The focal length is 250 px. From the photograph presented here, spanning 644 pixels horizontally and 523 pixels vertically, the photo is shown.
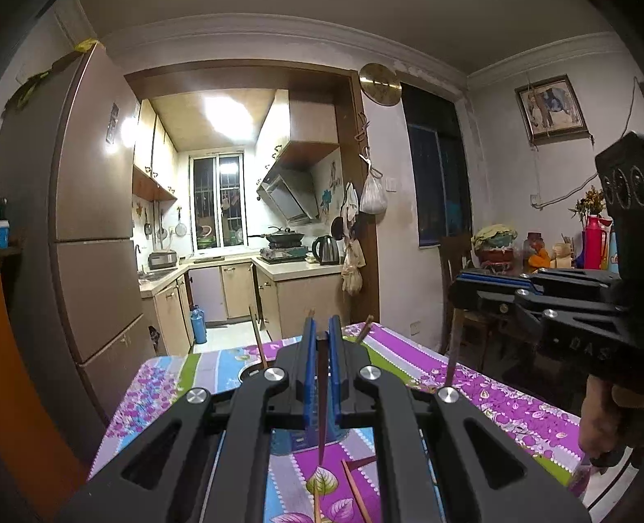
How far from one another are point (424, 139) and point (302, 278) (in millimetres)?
1418

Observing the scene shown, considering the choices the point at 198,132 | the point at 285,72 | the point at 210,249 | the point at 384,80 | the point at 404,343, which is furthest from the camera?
the point at 210,249

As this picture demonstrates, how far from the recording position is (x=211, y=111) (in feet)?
6.497

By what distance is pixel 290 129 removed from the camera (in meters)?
1.519

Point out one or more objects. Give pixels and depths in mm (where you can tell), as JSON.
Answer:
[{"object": "tablecloth", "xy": [505, 403], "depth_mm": 307}, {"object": "dark chopstick", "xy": [322, 403]}]

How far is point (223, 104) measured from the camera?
6.264 feet

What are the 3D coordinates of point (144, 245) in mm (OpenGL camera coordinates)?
(-2057, 190, -2378)

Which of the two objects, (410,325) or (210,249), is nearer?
(410,325)

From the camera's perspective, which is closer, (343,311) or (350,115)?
(350,115)

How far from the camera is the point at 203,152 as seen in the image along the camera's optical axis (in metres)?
2.985

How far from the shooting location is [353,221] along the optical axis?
4.898ft

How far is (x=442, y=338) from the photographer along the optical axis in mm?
1774

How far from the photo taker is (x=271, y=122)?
2054 millimetres

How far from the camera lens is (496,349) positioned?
1388 mm

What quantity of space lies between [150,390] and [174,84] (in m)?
1.622

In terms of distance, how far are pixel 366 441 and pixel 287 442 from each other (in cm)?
12.1

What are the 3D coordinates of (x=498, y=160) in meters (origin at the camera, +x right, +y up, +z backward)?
(1.591, 0.919, -1.714)

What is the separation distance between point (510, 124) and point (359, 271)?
188.7 cm
